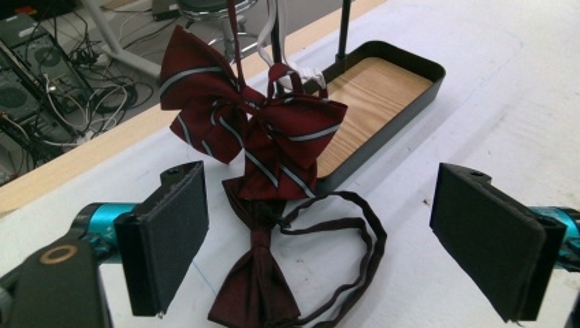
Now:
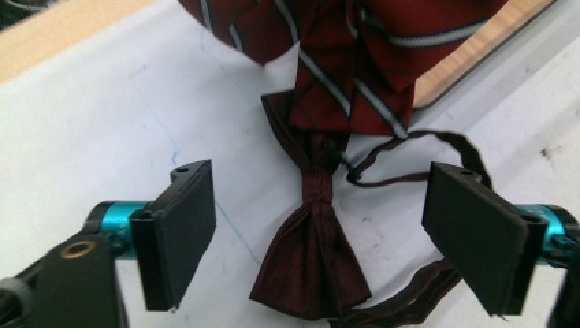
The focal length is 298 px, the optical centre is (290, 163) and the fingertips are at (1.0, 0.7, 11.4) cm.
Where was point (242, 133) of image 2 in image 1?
[212, 209]
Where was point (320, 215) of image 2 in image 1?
[259, 255]
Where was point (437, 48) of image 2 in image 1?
[318, 140]
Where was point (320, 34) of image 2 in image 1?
[253, 140]
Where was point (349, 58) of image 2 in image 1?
[275, 152]
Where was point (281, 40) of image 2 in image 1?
[234, 146]
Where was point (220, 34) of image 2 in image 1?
[197, 146]
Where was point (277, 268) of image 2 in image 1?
[228, 296]
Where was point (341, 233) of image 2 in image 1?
[277, 268]
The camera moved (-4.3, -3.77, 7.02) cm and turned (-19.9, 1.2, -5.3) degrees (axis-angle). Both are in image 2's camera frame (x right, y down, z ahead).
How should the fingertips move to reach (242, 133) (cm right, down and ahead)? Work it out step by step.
Match in image 1: (212, 209)
Lens distortion: small
With the camera's turn undone = (212, 209) rotated by (19.9, -1.2, 5.3) degrees = (205, 97)
Shift in x = 205 - 242 = -37 px
Pixels from centre = 205 - 290 = -85 px
Depth = (focal length * move right - pixels from centre * move ahead) / shift = (298 * (-4.3) - (-85) * 7.02) / (-37) = (-1281.4 - (-596.7)) / (-37) = -684.7 / (-37) = 18.5 cm
Right of the camera = (x - centre x) * depth / focal length = (242 - 290) * 18.5 / 298 = -3.0 cm
Down from the camera = (y - centre y) * depth / focal length = (133 - 163) * 18.5 / 298 = -1.9 cm
Offset = (right, down, depth) - fingertips = (-3.0, -1.9, 18.5) - (1.0, 0.7, 11.4) = (-4.0, -2.6, 7.1) cm
Would closing now pinch that exact spot? no
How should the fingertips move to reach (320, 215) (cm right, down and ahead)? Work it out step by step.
Match in image 1: (259, 255)
Lens distortion: small
With the camera's turn undone = (259, 255) rotated by (19.9, -1.2, 5.3) degrees = (251, 146)
Shift in x = 251 - 320 = -69 px
Pixels from centre = 251 - 290 = -39 px
Depth = (focal length * move right - pixels from centre * move ahead) / shift = (298 * (-4.3) - (-39) * 7.02) / (-69) = (-1281.4 - (-273.78)) / (-69) = -1007.62 / (-69) = 14.6 cm
Right of the camera = (x - centre x) * depth / focal length = (320 - 290) * 14.6 / 298 = 1.5 cm
Down from the camera = (y - centre y) * depth / focal length = (215 - 163) * 14.6 / 298 = 2.5 cm
Offset = (right, down, depth) - fingertips = (1.5, 2.5, 14.6) - (1.0, 0.7, 11.4) = (0.5, 1.8, 3.2) cm
Would closing now pinch that exact spot? no
